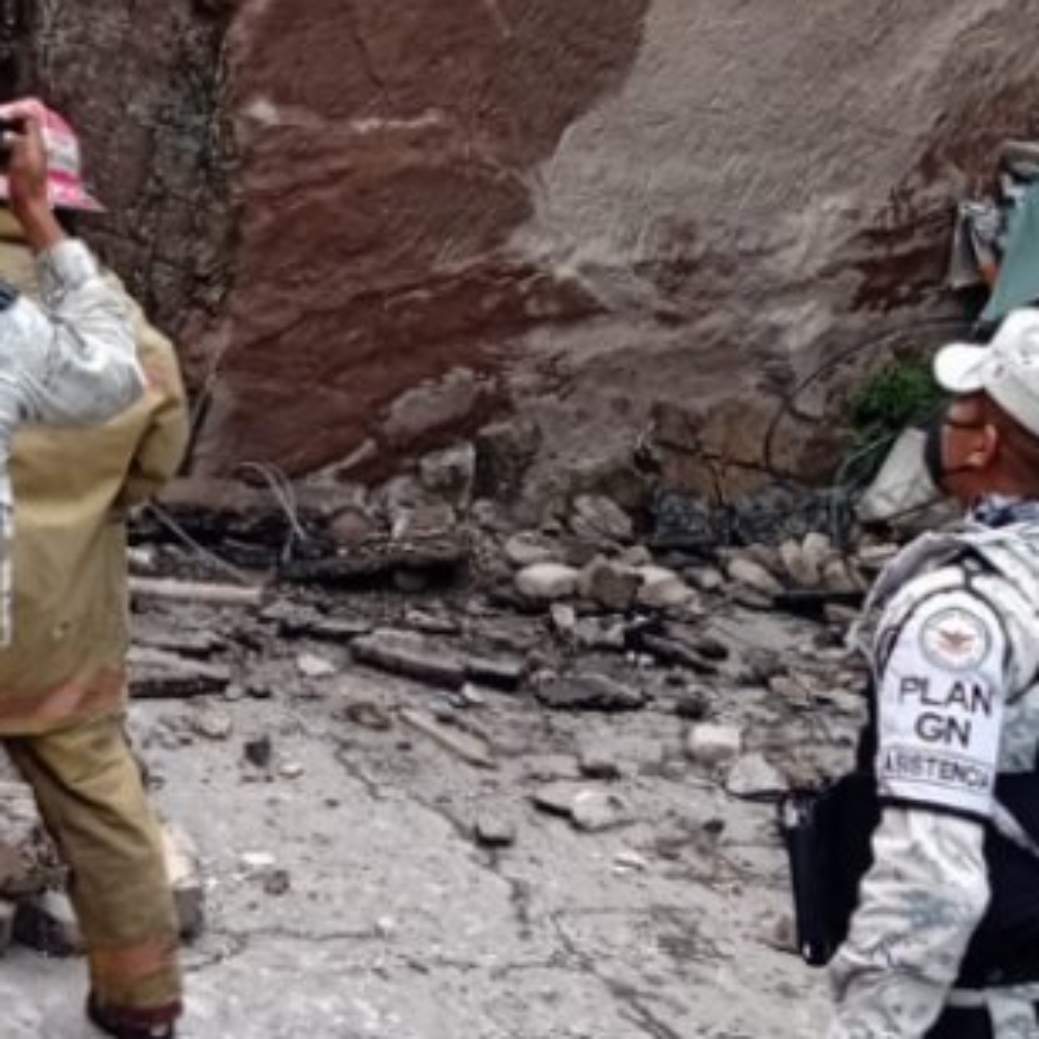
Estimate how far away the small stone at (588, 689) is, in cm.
543.0
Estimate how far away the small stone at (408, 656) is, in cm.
544.5
